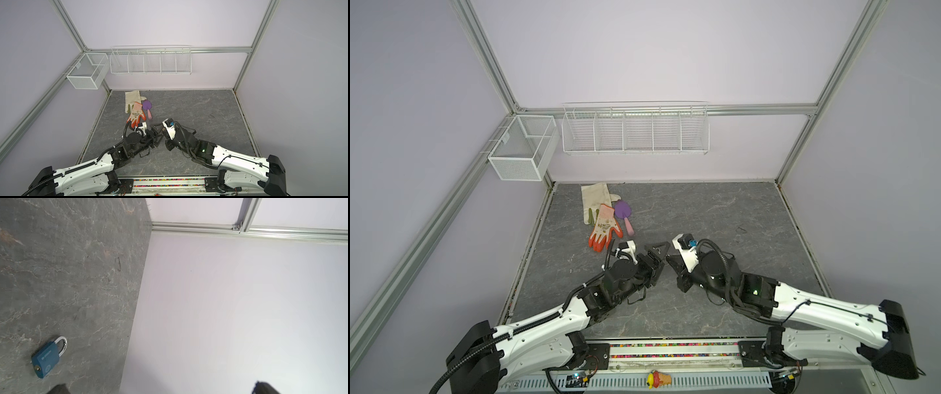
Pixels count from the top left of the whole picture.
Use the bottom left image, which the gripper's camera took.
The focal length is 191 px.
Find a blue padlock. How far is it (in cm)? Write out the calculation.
Position in the image: (48, 358)
Edge pixels: (40, 347), (58, 362)
Size in the image = sqrt((58 - 40)^2 + (362 - 347)^2) = 23 px
Actual size ≈ 3.7 cm
Depth = focal length * actual size / size in the image = 191 * 3.7 / 23 = 30.7 cm
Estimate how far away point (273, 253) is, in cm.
77.7
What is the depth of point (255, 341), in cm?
67.5
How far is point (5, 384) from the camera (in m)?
0.238
